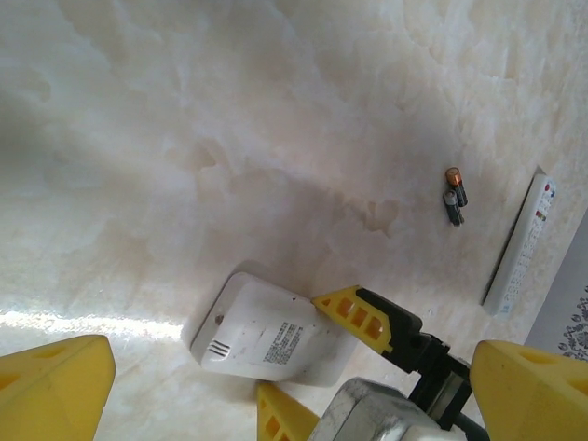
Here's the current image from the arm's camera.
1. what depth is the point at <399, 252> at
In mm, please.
300
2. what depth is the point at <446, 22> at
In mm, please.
251
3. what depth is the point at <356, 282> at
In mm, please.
274
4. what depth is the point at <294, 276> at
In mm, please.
230
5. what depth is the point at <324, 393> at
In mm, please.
292
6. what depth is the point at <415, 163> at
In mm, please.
276
